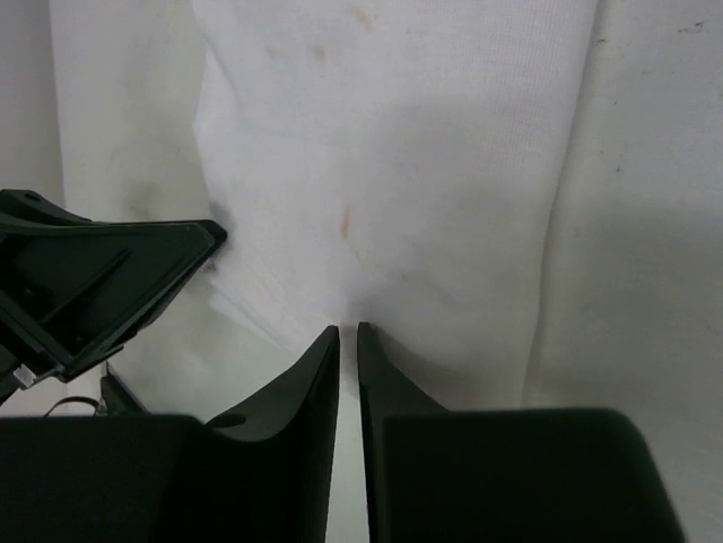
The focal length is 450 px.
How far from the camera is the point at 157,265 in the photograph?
0.685 ft

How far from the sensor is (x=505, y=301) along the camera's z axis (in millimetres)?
128

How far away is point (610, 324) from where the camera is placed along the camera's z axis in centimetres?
11.0

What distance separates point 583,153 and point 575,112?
0.034 feet

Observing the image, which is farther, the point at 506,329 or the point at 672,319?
the point at 506,329

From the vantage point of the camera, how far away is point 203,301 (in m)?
0.279

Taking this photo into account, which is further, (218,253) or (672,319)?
(218,253)

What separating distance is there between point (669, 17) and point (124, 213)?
1.296 ft

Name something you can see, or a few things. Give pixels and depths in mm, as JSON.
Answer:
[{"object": "clothes", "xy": [429, 170], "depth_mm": 140}]

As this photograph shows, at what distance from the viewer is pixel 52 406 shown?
0.602 m

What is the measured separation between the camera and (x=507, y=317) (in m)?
0.128

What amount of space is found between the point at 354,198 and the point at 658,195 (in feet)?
0.319

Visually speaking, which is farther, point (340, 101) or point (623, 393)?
point (340, 101)

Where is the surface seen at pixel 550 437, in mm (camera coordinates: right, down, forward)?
(14, 12, 32)

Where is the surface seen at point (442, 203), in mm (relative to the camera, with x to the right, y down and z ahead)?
(24, -22, 138)

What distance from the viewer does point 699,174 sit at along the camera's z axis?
0.309 ft

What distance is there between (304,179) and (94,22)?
0.346 metres

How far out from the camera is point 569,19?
4.25 inches
